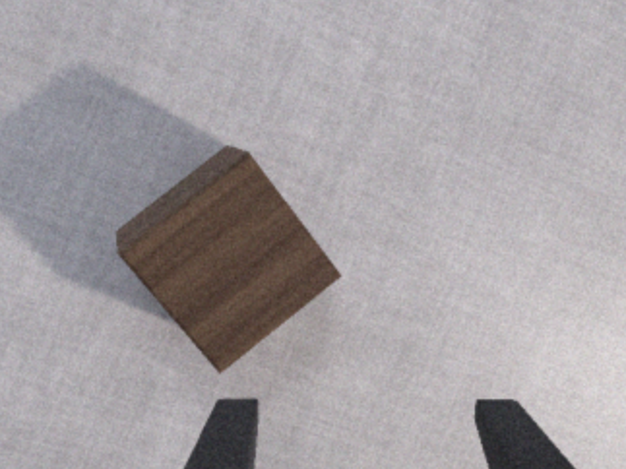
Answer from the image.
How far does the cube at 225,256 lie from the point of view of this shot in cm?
19.2 centimetres
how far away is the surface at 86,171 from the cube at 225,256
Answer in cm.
5.2 centimetres
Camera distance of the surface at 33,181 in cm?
21.5 centimetres
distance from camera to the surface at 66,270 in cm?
22.1 centimetres
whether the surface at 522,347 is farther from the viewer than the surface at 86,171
yep
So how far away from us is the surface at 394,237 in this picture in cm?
24.2 centimetres
